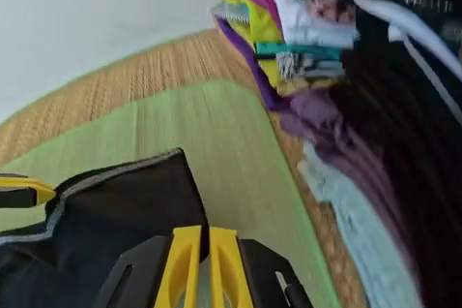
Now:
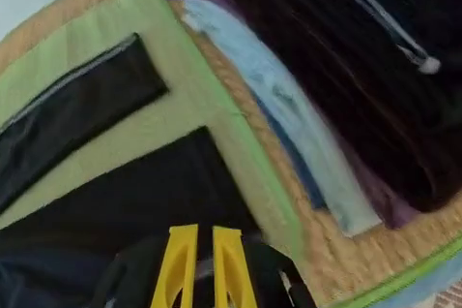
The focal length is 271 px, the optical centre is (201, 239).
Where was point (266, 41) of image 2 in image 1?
out of view
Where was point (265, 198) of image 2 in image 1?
out of view
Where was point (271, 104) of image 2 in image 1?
out of view
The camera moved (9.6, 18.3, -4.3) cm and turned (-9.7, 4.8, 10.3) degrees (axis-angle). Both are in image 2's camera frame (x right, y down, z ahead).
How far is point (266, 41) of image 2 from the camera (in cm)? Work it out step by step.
Match in image 1: out of view, so can't triangulate
Estimated depth ≈ 21.3 cm
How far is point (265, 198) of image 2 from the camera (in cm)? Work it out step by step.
Match in image 1: out of view, so can't triangulate
Estimated depth ≈ 27.1 cm
